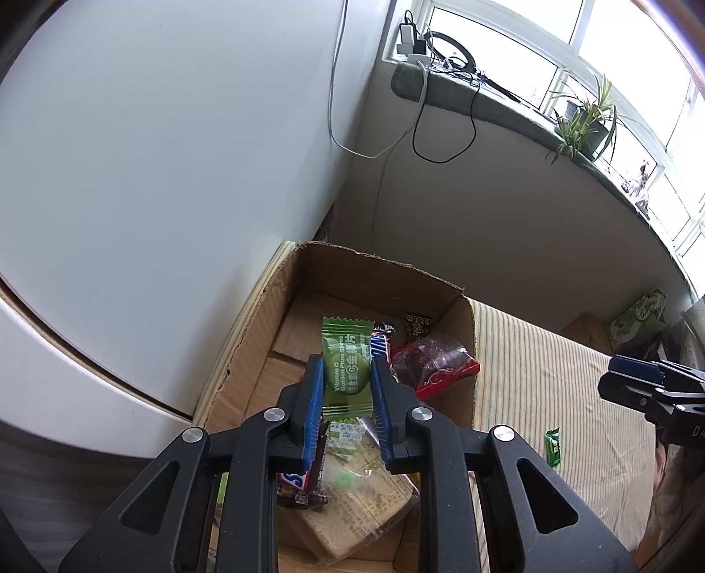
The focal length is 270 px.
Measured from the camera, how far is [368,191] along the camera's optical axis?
646 millimetres

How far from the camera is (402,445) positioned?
68 millimetres

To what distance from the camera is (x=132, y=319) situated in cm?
10.8

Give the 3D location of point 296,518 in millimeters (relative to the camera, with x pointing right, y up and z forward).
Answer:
(-34, -149, 131)

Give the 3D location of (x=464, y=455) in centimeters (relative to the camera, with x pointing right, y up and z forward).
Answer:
(3.4, -4.7, 6.3)

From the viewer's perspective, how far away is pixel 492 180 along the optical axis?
0.525m

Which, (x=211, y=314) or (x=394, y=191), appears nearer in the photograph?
(x=211, y=314)

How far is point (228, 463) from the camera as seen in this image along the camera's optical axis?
0.208 ft

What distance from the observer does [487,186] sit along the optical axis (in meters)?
0.540

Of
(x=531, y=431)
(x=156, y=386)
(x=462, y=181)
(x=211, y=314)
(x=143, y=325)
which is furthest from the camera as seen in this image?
(x=462, y=181)

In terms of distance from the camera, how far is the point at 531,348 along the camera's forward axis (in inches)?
11.37

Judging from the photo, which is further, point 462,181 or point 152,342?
point 462,181

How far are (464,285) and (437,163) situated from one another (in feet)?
1.323

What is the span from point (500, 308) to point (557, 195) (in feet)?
1.463

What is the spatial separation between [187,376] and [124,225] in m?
0.138

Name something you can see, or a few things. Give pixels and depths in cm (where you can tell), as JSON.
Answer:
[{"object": "open cardboard box", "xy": [247, 353], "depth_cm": 18.5}, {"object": "green plum candy packet", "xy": [346, 366], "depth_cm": 11.3}, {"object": "plant", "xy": [582, 119]}, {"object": "cracker pack", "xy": [361, 507], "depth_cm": 14.0}, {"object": "red packet", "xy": [434, 364], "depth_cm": 18.8}]

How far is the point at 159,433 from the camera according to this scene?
137 millimetres

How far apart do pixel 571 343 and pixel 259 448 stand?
1.453 ft
